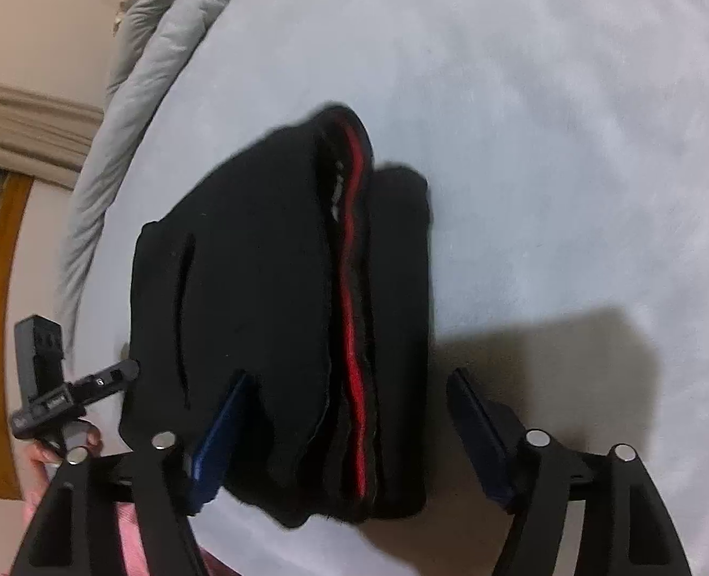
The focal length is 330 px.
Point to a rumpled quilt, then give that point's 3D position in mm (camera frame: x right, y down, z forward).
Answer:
(147,61), at (-450, -492, 483)

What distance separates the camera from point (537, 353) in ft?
0.359

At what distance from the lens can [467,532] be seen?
108mm

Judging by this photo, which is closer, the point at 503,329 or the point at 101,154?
the point at 503,329

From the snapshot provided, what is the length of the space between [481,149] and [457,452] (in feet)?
0.440

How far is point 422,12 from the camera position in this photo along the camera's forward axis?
17.0cm

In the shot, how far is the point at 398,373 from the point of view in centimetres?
12.0

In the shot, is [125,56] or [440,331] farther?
[125,56]

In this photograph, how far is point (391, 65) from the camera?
0.178 metres

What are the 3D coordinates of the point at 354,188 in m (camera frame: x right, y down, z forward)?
(0.000, -0.041, 0.131)

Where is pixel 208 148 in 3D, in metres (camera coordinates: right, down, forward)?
(-0.165, -0.157, 0.323)

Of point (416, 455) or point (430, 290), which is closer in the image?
point (416, 455)

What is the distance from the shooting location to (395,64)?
176 millimetres

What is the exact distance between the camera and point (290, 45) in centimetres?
26.7

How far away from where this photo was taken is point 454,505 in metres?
0.115

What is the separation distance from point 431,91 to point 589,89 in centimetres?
8.7

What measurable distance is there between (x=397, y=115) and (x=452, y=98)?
34mm

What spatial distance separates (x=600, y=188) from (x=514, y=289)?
5.7 centimetres
